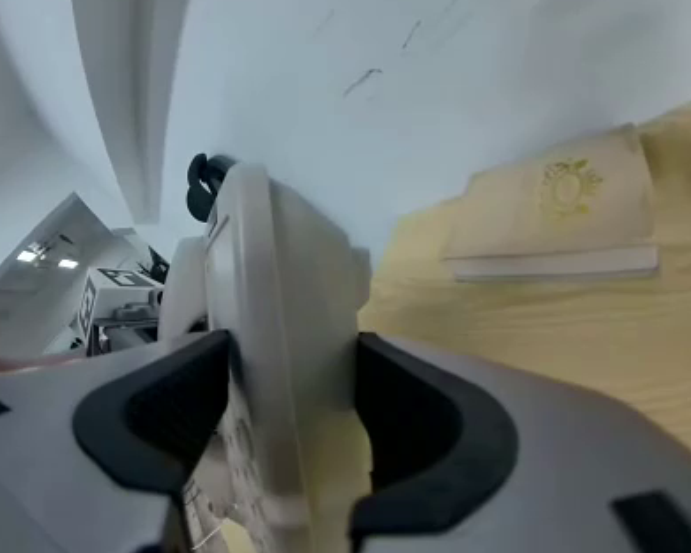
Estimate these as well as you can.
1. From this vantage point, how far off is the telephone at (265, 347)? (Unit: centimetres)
8.0 cm
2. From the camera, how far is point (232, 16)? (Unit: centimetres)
28.3 cm
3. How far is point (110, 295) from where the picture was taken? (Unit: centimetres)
19.4 cm
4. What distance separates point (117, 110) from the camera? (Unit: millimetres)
558 mm
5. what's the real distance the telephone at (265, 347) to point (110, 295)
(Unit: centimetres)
22.0 cm
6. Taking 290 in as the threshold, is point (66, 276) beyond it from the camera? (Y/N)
N
